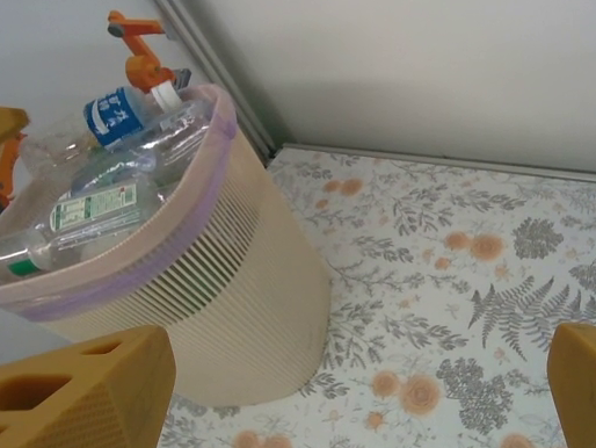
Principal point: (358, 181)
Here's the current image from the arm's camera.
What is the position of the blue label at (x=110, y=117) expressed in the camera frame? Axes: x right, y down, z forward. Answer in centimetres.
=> (-24.9, -6.4, 45.7)
